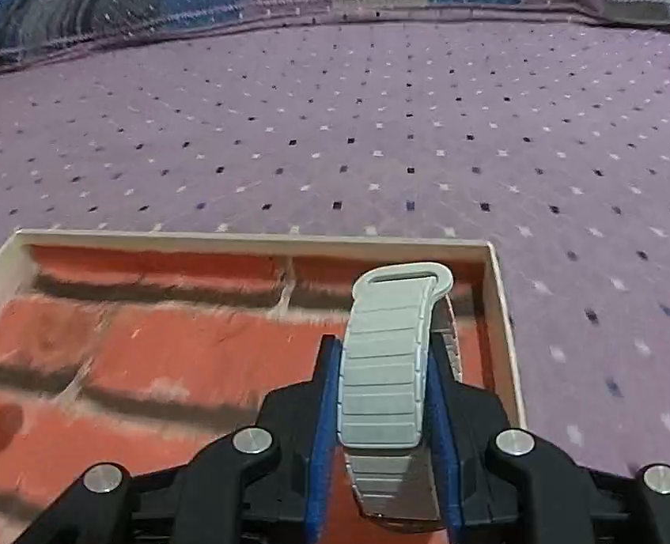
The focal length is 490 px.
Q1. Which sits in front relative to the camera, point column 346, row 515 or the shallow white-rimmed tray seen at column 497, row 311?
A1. point column 346, row 515

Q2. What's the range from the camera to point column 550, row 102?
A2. approximately 473 millimetres

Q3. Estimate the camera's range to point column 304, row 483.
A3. approximately 72 millimetres

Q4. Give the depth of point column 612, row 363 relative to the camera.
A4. approximately 230 millimetres

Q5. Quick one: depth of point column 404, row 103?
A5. approximately 484 millimetres

